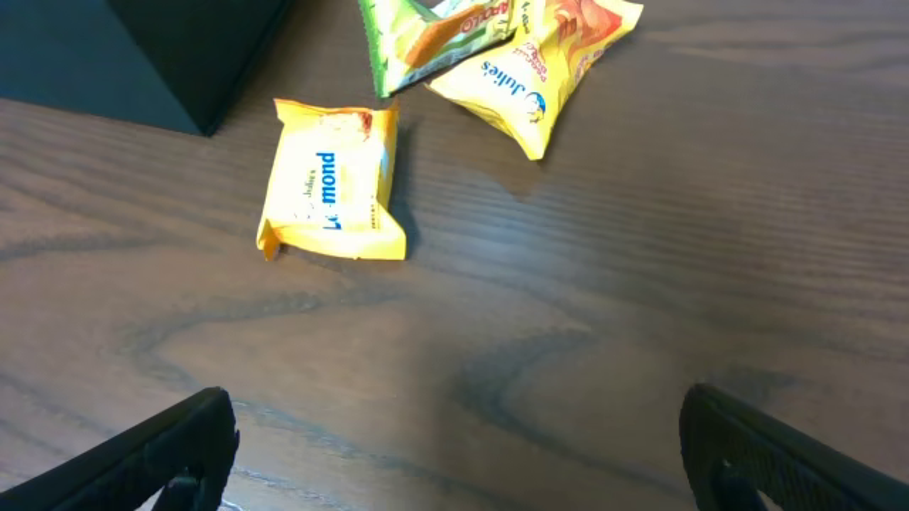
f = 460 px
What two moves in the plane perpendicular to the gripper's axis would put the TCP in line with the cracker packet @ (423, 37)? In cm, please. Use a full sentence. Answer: Go 1.4 centimetres left and 7.4 centimetres up.
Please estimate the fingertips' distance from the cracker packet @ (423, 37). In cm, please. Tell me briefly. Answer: Distance from the fingertips to the cracker packet @ (423, 37): 19.4 centimetres.
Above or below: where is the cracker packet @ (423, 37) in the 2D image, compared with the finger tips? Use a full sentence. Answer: In the 2D image, the cracker packet @ (423, 37) is above the finger tips.
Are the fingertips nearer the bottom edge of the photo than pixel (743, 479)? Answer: No.
